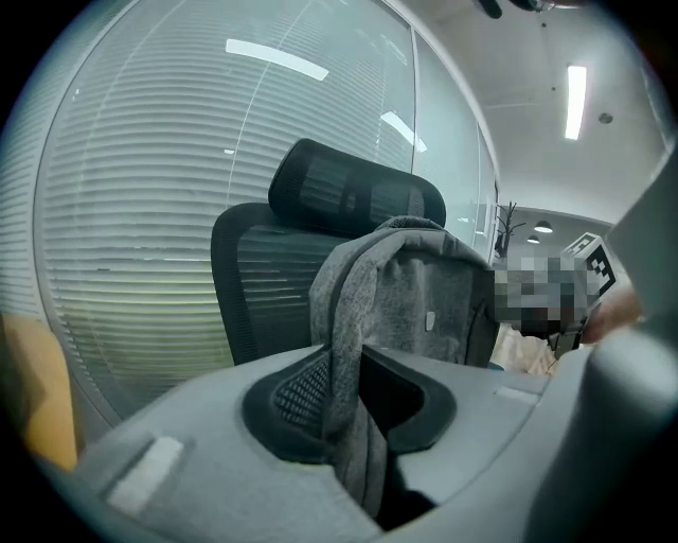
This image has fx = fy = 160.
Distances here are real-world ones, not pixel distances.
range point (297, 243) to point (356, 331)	222 millimeters
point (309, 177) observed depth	232 millimeters
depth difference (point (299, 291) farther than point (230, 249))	73 millimeters
